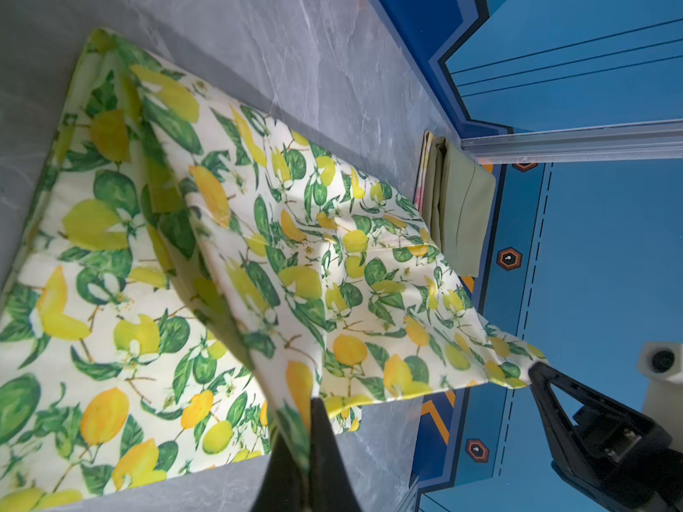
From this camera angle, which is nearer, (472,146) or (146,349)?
(146,349)

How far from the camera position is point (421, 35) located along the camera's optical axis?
1.250 feet

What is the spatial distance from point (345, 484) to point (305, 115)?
0.744 feet

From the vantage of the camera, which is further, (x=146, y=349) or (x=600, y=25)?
(x=600, y=25)

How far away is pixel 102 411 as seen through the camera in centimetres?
12.8

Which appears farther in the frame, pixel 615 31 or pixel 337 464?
pixel 615 31

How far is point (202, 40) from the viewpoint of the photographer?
151mm

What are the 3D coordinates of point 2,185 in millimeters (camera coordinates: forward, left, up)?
(94, 131, 25)

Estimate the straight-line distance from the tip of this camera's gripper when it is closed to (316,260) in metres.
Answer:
0.110

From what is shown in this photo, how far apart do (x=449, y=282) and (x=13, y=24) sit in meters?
0.315

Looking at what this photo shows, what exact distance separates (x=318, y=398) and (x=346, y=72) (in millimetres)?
267

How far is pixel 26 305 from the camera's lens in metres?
0.102

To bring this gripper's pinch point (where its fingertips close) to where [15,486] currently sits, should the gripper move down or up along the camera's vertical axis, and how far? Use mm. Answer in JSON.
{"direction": "down", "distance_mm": 40}

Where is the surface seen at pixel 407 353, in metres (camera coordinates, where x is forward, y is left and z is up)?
(0.211, -0.044, -0.064)

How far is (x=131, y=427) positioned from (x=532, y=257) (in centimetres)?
70.9

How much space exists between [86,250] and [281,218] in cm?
10.2

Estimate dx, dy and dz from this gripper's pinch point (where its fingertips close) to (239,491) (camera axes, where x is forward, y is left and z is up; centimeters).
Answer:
(13.2, 7.1, -12.9)

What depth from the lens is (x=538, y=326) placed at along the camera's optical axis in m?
0.631

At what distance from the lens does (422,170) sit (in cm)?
44.2

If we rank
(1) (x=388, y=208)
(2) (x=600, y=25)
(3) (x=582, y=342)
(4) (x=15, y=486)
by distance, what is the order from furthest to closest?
(3) (x=582, y=342) > (2) (x=600, y=25) > (1) (x=388, y=208) > (4) (x=15, y=486)

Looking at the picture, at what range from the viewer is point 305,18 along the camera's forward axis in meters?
0.213

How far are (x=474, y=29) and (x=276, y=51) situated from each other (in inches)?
11.61

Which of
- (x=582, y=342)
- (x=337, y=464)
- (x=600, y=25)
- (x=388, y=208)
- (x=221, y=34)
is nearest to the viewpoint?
(x=337, y=464)

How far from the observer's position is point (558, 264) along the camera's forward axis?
2.034 feet

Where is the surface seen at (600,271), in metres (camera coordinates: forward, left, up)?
(0.589, -0.465, -0.025)

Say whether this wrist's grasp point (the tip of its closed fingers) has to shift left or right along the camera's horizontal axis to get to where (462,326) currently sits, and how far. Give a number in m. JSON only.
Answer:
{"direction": "right", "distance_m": 0.118}

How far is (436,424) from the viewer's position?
71.6 centimetres
